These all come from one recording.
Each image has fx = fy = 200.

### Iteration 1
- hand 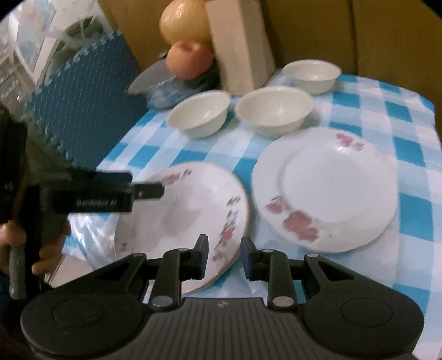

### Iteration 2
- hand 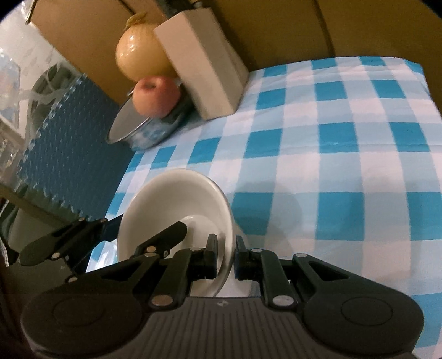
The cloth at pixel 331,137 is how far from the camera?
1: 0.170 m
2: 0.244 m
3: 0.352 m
2

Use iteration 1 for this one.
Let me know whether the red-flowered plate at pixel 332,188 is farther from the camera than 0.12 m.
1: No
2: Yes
2

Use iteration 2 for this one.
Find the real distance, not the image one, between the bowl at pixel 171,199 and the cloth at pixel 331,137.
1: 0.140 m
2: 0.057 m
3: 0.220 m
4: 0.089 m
3

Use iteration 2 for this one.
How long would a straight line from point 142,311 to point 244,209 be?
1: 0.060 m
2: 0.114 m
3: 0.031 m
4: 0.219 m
4

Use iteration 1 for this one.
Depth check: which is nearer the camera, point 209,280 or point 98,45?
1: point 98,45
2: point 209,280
2

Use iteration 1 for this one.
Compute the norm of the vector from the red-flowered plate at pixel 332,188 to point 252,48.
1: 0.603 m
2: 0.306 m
2

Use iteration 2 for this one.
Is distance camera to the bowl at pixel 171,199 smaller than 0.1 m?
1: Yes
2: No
2

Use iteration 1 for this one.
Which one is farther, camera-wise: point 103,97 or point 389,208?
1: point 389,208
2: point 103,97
2

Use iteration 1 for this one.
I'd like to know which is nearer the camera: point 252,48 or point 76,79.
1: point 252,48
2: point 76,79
1

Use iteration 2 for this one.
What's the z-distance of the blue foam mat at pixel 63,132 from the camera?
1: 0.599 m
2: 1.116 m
1

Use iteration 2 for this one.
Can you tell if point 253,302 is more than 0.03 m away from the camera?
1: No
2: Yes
2

